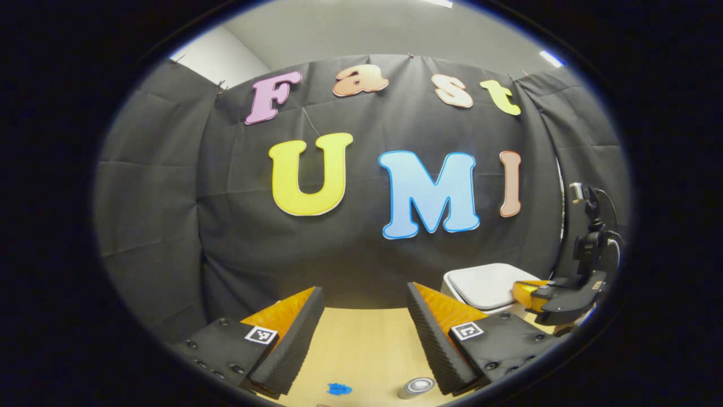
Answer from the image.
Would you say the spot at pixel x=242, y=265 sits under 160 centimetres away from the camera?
yes
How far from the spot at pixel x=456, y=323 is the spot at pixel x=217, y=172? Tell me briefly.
It comes to 101.1 centimetres.
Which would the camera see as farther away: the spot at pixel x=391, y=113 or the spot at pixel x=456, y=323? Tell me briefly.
The spot at pixel x=391, y=113 lies farther out.
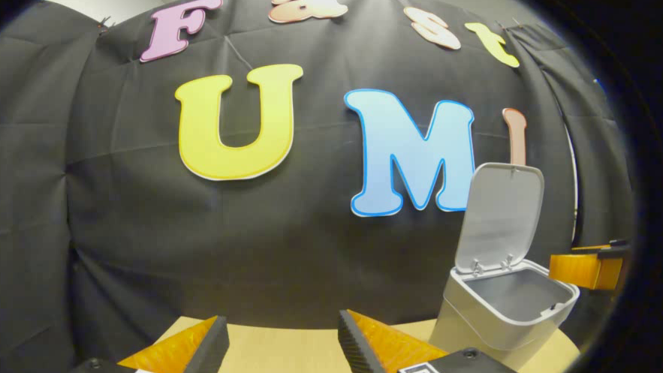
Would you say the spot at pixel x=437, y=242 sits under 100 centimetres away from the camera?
yes
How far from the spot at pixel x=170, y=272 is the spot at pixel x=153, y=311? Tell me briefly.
It comes to 19.6 centimetres.
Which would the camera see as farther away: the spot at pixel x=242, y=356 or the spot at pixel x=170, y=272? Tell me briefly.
The spot at pixel x=170, y=272 lies farther out.
